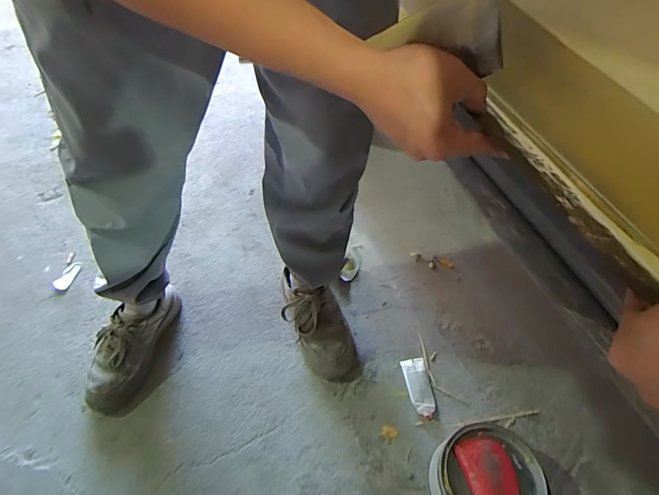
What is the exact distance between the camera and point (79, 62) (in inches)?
15.37

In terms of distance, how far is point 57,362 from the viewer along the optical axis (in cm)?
75.3

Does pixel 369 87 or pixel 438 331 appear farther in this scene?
pixel 438 331

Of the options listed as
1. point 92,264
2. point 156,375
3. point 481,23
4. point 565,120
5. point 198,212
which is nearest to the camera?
point 481,23

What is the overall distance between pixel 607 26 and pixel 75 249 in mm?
1031

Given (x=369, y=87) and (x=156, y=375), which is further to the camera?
(x=156, y=375)

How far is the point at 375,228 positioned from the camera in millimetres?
978

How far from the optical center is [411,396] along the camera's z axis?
74.1cm

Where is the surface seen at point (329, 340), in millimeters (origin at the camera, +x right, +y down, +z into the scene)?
(1, 174, 744)

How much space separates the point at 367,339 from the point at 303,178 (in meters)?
0.395

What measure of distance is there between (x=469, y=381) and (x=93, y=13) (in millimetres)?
789

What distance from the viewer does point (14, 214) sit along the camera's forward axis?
99.6 centimetres

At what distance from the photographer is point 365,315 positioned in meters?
0.848

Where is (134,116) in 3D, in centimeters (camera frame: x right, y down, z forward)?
(-21.7, -14.6, 43.6)

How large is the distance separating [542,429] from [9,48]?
1994mm

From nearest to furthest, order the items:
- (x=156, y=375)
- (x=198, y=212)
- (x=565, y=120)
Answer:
(x=565, y=120) → (x=156, y=375) → (x=198, y=212)

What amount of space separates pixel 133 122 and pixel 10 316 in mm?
661

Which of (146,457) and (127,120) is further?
(146,457)

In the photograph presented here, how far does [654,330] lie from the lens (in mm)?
201

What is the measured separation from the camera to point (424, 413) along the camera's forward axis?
724 mm

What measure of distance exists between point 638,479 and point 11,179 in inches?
62.68

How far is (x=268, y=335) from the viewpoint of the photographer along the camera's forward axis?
81.8cm

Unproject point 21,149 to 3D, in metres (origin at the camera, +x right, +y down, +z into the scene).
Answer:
(-0.911, -0.289, 1.149)
